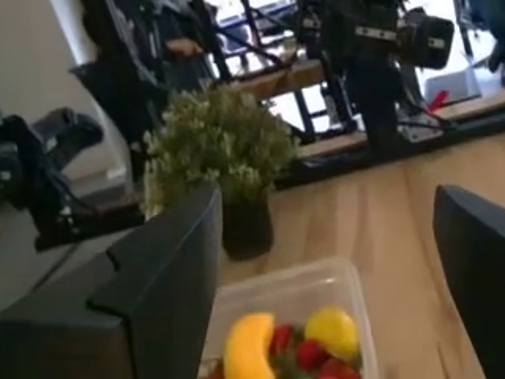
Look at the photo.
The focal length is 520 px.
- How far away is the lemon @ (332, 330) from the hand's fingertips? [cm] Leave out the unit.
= 34.1
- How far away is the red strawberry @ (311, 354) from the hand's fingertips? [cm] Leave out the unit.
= 33.5
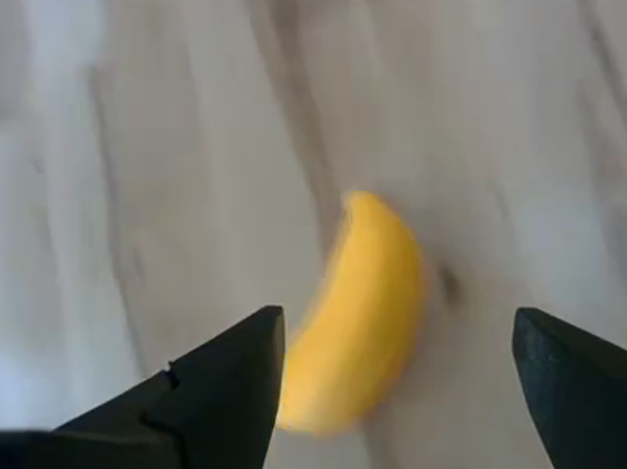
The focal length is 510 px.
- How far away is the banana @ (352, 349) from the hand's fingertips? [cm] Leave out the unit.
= 6.8
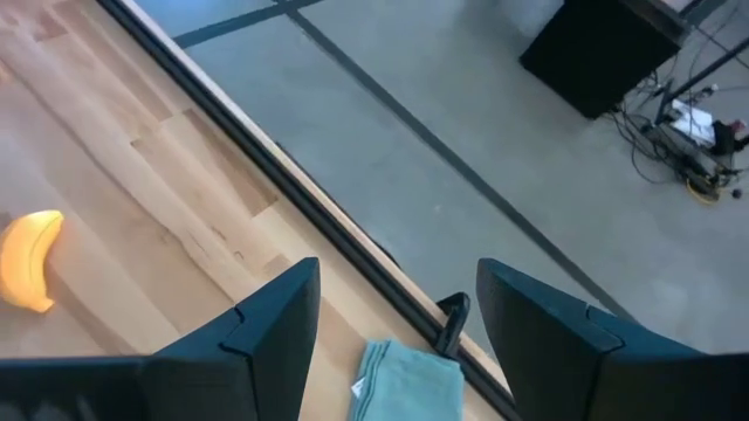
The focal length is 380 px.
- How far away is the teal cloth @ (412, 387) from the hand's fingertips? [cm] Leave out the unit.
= 34.8
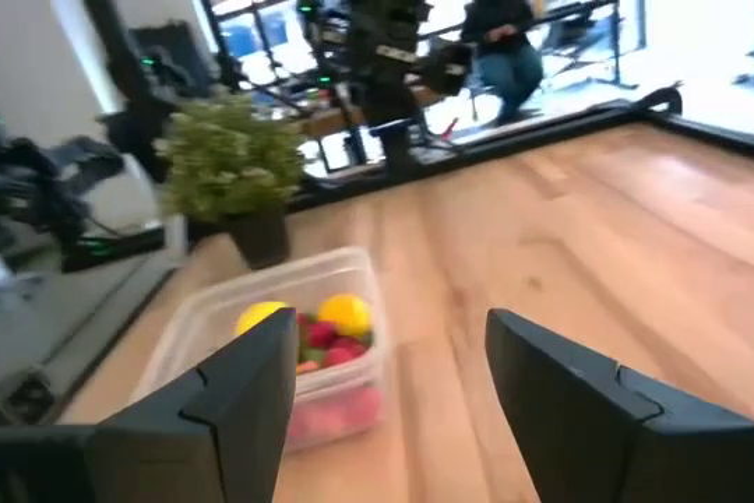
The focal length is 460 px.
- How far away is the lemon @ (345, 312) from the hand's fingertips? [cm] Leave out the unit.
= 26.4
